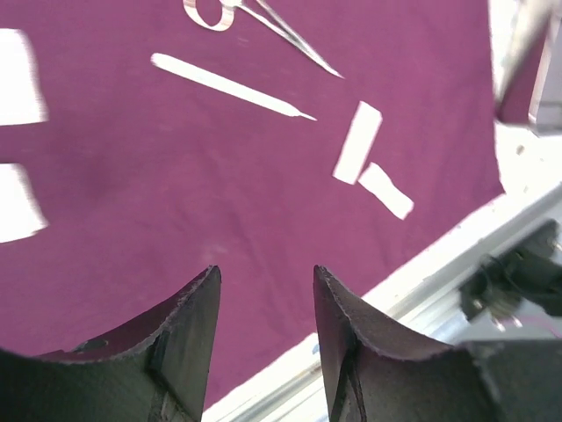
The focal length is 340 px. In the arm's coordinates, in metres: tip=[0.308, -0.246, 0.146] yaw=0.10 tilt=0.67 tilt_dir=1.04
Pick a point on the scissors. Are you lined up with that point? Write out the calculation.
Scissors: at (284, 30)
Where the gripper would land if lowered straight down: (200, 197)
Offset right in the picture ≈ 0.068 m
Offset up in the picture ≈ 0.120 m
Picture right, in the arm's axes = (cos(yaw), sin(yaw)) = (cos(0.10), sin(0.10)) = (0.995, 0.100)
Picture up, in the arm's axes = (-sin(yaw), cos(yaw)) = (-0.100, 0.995)
Move = offset right × picture right + offset up × picture up = 0.068 × (0.995, 0.100) + 0.120 × (-0.100, 0.995) = (0.056, 0.126) m
Target = tip + move = (0.308, -0.246) + (0.056, 0.126) = (0.364, -0.120) m
Length of the move = √(0.056² + 0.126²) = 0.138 m
Lined up (within 0.02 m)? 0.138 ≥ 0.02, so no
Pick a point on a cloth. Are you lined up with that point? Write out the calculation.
Cloth: at (164, 176)
Where the gripper would land if lowered straight down: (200, 197)
Offset right in the picture ≈ -0.024 m
Offset up in the picture ≈ 0.019 m
Picture right, in the arm's axes = (cos(yaw), sin(yaw)) = (cos(0.10), sin(0.10)) = (0.995, 0.100)
Picture up, in the arm's axes = (-sin(yaw), cos(yaw)) = (-0.100, 0.995)
Move = offset right × picture right + offset up × picture up = -0.024 × (0.995, 0.100) + 0.019 × (-0.100, 0.995) = (-0.026, 0.017) m
Target = tip + move = (0.308, -0.246) + (-0.026, 0.017) = (0.282, -0.229) m
Length of the move = √((-0.026)² + 0.017²) = 0.031 m
Lined up (within 0.02 m)? 0.031 ≥ 0.02, so no
